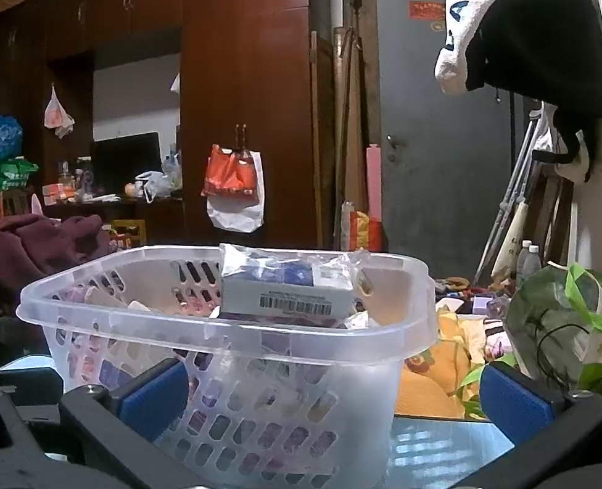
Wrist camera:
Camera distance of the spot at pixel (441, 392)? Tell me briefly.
Roughly 78 cm.
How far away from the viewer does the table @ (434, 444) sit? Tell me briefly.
The depth is 32 cm.
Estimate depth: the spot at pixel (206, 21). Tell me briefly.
The camera is 236 cm from the spot at pixel (206, 21).
